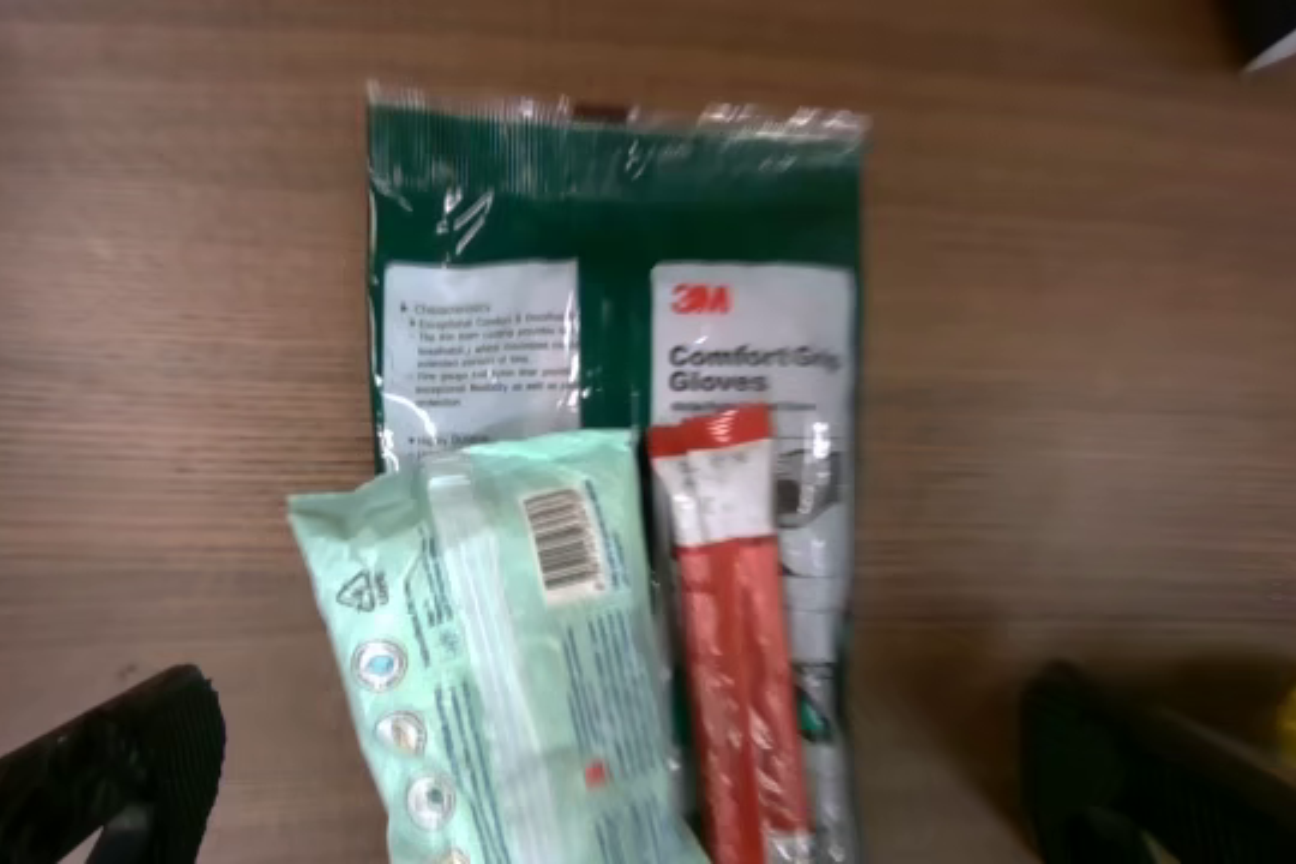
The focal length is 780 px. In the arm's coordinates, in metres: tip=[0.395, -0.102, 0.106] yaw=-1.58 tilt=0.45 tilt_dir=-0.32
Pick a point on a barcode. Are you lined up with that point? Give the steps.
Barcode: at (562, 529)
Going straight down, the gripper lands at: (565, 561)
Error right in the picture: about -0.001 m
Error up in the picture: about 0.008 m
Picture right, in the arm's axes = (cos(yaw), sin(yaw)) = (cos(-1.58), sin(-1.58)) = (-0.009, -1.000)
Picture up, in the arm's axes = (-sin(yaw), cos(yaw)) = (1.000, -0.009)
Move = error right * picture right + error up * picture up = -0.001 * (-0.009, -1.000) + 0.008 * (1.000, -0.009) = (0.008, 0.001) m
Target = tip + move = (0.395, -0.102) + (0.008, 0.001) = (0.403, -0.101) m
Length of the move = sqrt(0.008^2 + 0.001^2) = 0.008 m
Lined up (within 0.02 m)? 0.008 < 0.02, so yes
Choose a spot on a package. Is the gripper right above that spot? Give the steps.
Package: at (711, 454)
Going straight down, the gripper lands at: (565, 561)
Error right in the picture: about 0.039 m
Error up in the picture: about 0.025 m
Picture right, in the arm's axes = (cos(yaw), sin(yaw)) = (cos(-1.58), sin(-1.58)) = (-0.009, -1.000)
Picture up, in the arm's axes = (-sin(yaw), cos(yaw)) = (1.000, -0.009)
Move = error right * picture right + error up * picture up = 0.039 * (-0.009, -1.000) + 0.025 * (1.000, -0.009) = (0.025, -0.039) m
Target = tip + move = (0.395, -0.102) + (0.025, -0.039) = (0.420, -0.141) m
Length of the move = sqrt(0.025^2 + (-0.039)^2) = 0.046 m
Lined up (within 0.02 m)? 0.046 >= 0.02, so no
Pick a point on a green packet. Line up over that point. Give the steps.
Green packet: at (476, 555)
Going straight down, the gripper lands at: (565, 561)
Error right in the picture: about -0.021 m
Error up in the picture: about 0.002 m
Picture right, in the arm's axes = (cos(yaw), sin(yaw)) = (cos(-1.58), sin(-1.58)) = (-0.009, -1.000)
Picture up, in the arm's axes = (-sin(yaw), cos(yaw)) = (1.000, -0.009)
Move = error right * picture right + error up * picture up = -0.021 * (-0.009, -1.000) + 0.002 * (1.000, -0.009) = (0.002, 0.021) m
Target = tip + move = (0.395, -0.102) + (0.002, 0.021) = (0.397, -0.081) m
Length of the move = sqrt(0.002^2 + 0.021^2) = 0.021 m
Lined up before the move (within 0.02 m)? 0.021 >= 0.02, so no
